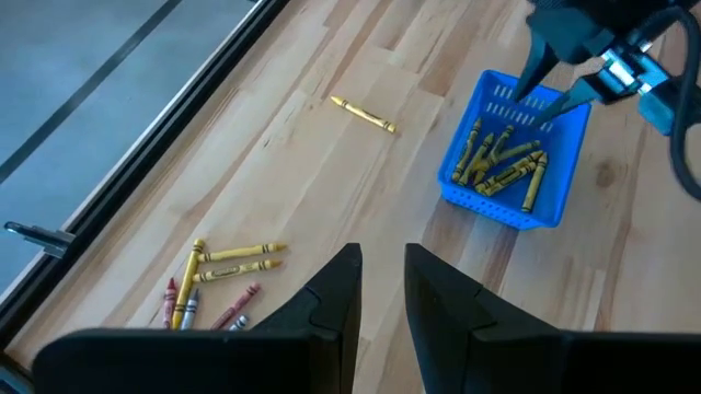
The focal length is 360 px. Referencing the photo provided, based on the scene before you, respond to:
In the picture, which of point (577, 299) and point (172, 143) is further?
point (172, 143)

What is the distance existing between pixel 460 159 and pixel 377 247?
0.136 metres

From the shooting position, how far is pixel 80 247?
377mm

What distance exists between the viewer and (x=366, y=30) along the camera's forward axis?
49.9 cm

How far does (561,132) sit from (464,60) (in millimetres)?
160

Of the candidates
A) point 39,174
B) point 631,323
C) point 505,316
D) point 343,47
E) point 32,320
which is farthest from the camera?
point 39,174

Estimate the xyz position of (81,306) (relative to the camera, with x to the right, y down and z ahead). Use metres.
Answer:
(-0.276, 0.109, 0.357)

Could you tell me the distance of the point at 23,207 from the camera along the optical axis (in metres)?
1.415

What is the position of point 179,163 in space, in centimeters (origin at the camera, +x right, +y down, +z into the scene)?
(-20.7, -4.4, 42.2)

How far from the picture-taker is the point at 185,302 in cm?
35.0

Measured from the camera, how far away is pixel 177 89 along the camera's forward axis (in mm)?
1641

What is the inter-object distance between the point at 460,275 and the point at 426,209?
30.7 cm

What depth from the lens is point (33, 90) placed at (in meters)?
1.687

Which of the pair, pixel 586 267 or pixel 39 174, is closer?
pixel 586 267

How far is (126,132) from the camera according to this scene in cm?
155.1

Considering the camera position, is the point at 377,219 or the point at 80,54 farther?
the point at 80,54

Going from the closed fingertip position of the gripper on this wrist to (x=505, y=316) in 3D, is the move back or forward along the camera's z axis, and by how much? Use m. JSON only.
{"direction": "back", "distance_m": 0.047}

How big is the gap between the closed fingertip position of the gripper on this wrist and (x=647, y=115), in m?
0.246

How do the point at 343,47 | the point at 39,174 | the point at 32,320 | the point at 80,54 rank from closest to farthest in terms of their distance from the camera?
the point at 32,320 < the point at 343,47 < the point at 39,174 < the point at 80,54

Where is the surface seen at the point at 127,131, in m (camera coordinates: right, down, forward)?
(-0.994, -0.301, 1.553)

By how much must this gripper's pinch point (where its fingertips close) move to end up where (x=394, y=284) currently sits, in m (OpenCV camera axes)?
(0.032, 0.064, 0.243)

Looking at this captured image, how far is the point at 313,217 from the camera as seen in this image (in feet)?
1.267

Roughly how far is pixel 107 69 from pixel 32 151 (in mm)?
509

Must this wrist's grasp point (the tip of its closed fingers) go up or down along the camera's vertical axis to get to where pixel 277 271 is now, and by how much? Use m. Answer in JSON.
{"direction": "down", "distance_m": 0.055}

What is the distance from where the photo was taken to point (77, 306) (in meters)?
0.357

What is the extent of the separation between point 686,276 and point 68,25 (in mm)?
2592

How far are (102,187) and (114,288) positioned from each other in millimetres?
116
